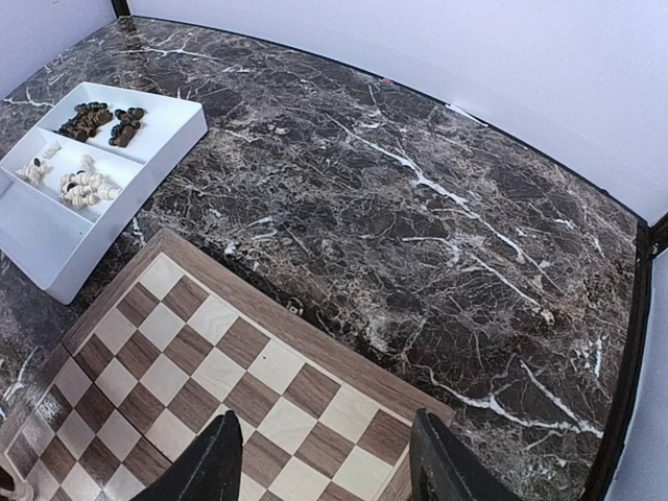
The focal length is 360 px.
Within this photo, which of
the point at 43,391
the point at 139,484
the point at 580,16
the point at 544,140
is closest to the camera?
the point at 139,484

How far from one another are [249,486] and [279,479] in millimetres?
21

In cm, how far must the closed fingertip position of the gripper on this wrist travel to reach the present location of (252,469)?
15.2

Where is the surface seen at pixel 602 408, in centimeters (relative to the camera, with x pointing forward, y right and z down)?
(23.7, 25.6, 14.5)

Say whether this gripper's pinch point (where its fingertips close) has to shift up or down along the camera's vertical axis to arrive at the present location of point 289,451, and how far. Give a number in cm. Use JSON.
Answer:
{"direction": "down", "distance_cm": 8.1}

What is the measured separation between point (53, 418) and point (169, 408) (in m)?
0.110

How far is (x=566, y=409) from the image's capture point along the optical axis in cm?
24.1

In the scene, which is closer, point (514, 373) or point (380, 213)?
point (514, 373)

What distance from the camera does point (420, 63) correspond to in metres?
0.442

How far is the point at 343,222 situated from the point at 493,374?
19.1cm

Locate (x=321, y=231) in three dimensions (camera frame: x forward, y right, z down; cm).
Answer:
(33.0, -0.2, -1.8)

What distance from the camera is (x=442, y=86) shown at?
17.69 inches

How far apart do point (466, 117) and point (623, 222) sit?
25.2 centimetres

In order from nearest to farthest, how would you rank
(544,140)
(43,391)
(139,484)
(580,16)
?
(139,484), (43,391), (580,16), (544,140)

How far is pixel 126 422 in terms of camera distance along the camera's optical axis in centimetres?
21.4

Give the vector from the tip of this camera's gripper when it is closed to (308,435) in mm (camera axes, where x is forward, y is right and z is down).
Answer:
(124, -11, 71)

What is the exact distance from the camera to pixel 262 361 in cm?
24.4

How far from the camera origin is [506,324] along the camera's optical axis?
0.283 metres

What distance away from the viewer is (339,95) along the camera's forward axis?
43.7 cm

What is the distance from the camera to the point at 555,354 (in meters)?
0.267

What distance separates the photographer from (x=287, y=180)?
36.1 centimetres

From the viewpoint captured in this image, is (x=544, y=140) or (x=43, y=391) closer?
(x=43, y=391)

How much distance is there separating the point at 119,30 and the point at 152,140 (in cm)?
47.4

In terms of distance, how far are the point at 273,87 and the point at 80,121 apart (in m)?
0.286

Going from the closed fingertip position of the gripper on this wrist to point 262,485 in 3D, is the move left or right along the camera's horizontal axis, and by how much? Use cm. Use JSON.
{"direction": "left", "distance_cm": 4.1}

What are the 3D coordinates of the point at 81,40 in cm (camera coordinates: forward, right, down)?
(60.0, -56.4, -49.1)

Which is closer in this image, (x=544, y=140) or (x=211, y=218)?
(x=211, y=218)
